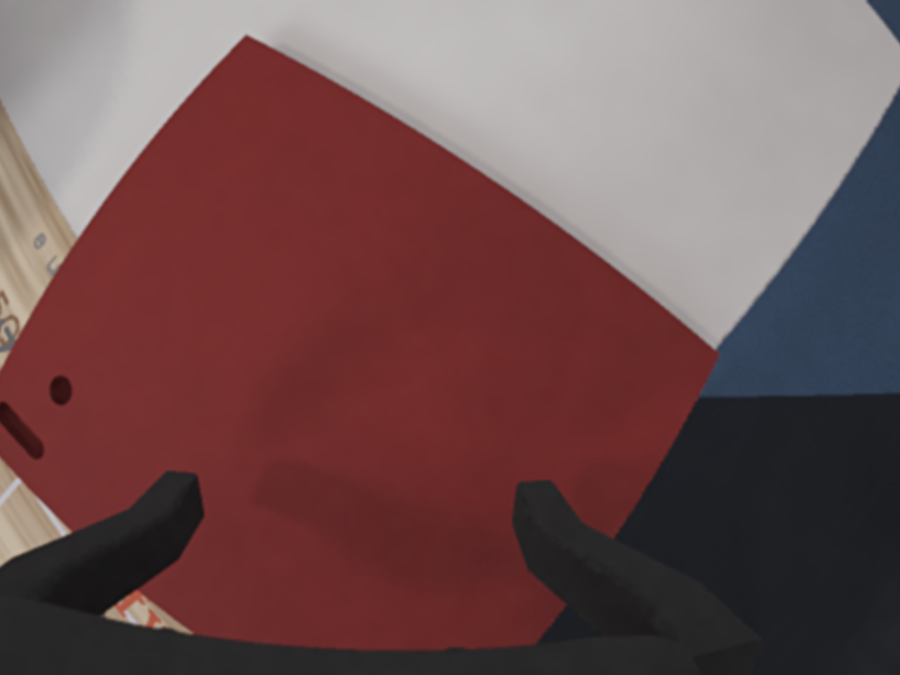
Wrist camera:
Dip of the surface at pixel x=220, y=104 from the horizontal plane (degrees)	0
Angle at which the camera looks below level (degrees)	81
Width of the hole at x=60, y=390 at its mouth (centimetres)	1.0
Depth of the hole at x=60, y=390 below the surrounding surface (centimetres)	0.6
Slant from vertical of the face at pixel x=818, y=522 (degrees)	0
